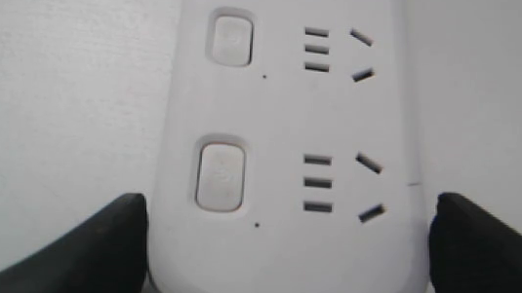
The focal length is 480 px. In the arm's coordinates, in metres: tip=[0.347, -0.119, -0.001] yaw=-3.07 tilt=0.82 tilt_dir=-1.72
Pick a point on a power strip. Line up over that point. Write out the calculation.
Power strip: at (291, 269)
Spot straight below the gripper: (294, 248)
Error right in the image ≈ -0.003 m
Error up in the image ≈ -0.006 m
Image right, in the arm's axes = (cos(yaw), sin(yaw)) = (cos(-3.07), sin(-3.07)) = (-0.997, -0.072)
Image up, in the arm's axes = (-sin(yaw), cos(yaw)) = (0.072, -0.997)
Move = error right × image right + error up × image up = -0.003 × (-0.997, -0.072) + (-0.006) × (0.072, -0.997) = (0.003, 0.006) m
Target = tip + move = (0.347, -0.119) + (0.003, 0.006) = (0.350, -0.113) m
Distance to move = √(0.003² + 0.006²) = 0.007 m
Lined up to begin with (within 0.02 m)? 0.007 < 0.02, so yes
